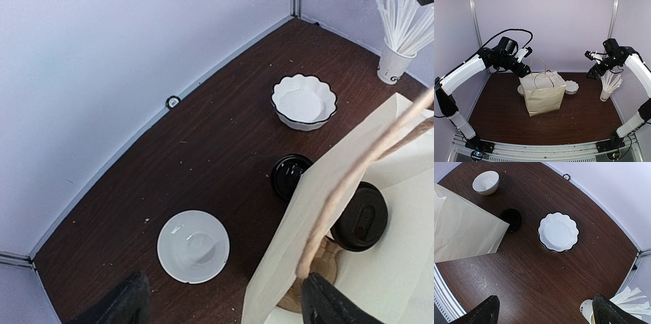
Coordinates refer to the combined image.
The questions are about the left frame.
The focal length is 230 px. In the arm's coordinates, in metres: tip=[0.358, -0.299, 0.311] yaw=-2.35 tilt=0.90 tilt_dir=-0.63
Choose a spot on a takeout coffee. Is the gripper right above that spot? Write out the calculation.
Takeout coffee: at (359, 216)
Going straight down, the gripper lands at: (258, 276)
Gap right in the picture: about 0.135 m
Gap up in the picture: about 0.061 m
Picture right, in the arm's axes = (cos(yaw), sin(yaw)) = (cos(-2.35), sin(-2.35)) = (-0.703, -0.711)
Picture up, in the arm's axes = (-sin(yaw), cos(yaw)) = (0.711, -0.703)
Move = gap right * picture right + gap up * picture up = 0.135 * (-0.703, -0.711) + 0.061 * (0.711, -0.703) = (-0.052, -0.139) m
New position = tip + move = (0.358, -0.299) + (-0.052, -0.139) = (0.306, -0.438) m
Length of the move = sqrt((-0.052)^2 + (-0.139)^2) = 0.148 m
Lined up (within 0.02 m)? 0.148 >= 0.02, so no
